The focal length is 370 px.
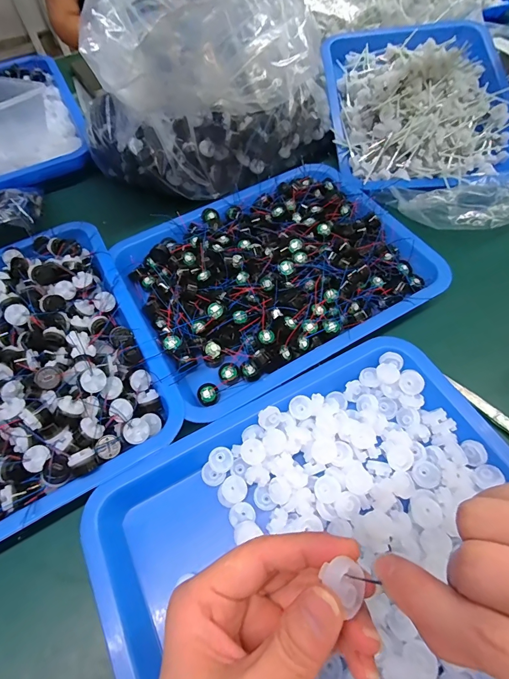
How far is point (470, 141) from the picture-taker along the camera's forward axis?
48.0cm

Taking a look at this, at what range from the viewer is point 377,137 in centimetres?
49.3

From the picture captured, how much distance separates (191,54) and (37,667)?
604 mm

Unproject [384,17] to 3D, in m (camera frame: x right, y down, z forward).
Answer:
(0.216, -0.536, 0.609)

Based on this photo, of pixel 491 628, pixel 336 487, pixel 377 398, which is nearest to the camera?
pixel 491 628

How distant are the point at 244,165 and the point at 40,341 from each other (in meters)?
0.329

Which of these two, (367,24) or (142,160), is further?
(367,24)

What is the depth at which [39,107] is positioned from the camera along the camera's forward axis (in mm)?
565

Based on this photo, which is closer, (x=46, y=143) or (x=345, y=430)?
(x=345, y=430)

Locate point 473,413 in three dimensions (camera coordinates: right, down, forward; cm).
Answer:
(18.8, 6.4, 31.4)

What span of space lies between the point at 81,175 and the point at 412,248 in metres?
0.471

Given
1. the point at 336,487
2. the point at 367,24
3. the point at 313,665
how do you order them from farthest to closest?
the point at 367,24, the point at 336,487, the point at 313,665

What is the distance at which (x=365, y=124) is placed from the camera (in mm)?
516

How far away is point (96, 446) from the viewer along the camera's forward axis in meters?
0.312

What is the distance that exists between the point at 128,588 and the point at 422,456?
0.256 m

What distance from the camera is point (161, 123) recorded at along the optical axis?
43.0 cm

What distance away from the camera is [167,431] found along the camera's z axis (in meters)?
0.319

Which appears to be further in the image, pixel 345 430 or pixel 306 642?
pixel 345 430

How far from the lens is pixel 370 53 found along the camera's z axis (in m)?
0.578

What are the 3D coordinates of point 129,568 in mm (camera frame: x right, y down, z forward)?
(-98, 179, 286)

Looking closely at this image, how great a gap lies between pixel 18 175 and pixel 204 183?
27.8 cm

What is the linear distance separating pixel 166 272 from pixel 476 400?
1.165 ft

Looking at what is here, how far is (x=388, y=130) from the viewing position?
478 millimetres
